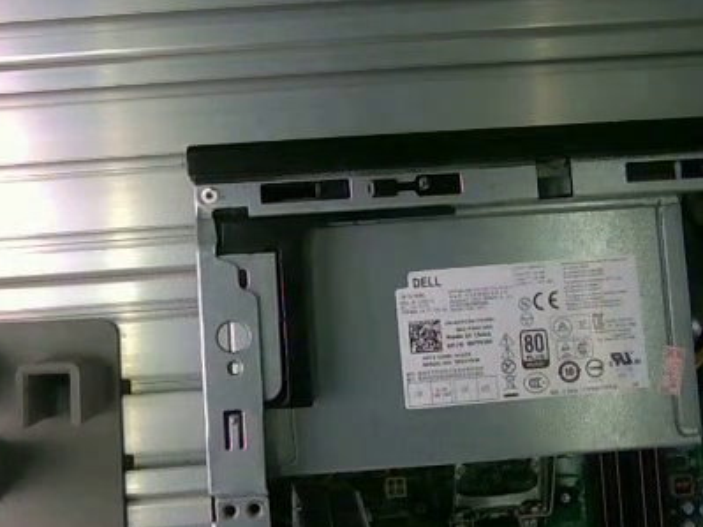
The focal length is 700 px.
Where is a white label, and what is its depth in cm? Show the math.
Location: (515, 332)
Opposite edges: (401, 341), (639, 320)
Apparent size = √((639 − 401)² + (341 − 320)²) = 239 px
Physical size ≈ 7.6 cm
Depth = focal length × physical size ÷ apparent size = 700 × 7.6 ÷ 239 = 22.3 cm
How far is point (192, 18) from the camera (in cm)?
38.4
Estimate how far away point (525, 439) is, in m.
0.22
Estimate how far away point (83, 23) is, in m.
0.38
